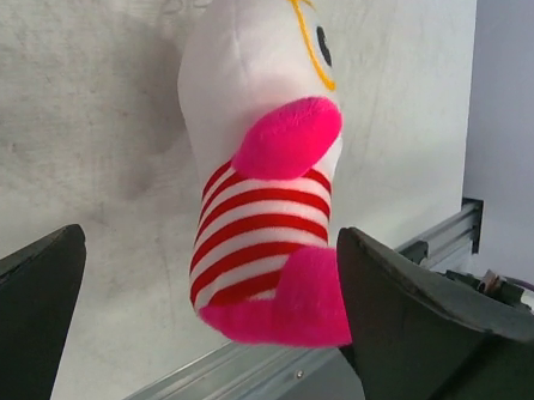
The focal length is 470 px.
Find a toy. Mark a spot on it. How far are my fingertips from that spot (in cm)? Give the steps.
Where the fingertips would meet: at (212, 235), depth ≈ 14.9 cm
Toy: at (256, 85), depth ≈ 19.5 cm
Ahead = object depth − fingertip depth = 19.5 − 14.9 = 4.6 cm
Right of the fingertips ≈ 1.7 cm
Down from the fingertips ≈ -5.7 cm
Distance = √(ahead² + right² + down²) = √(4.6² + 1.7² + (-5.7)²) = 7.5 cm
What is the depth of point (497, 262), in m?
0.766
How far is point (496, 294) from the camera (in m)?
0.463
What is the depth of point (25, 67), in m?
0.246
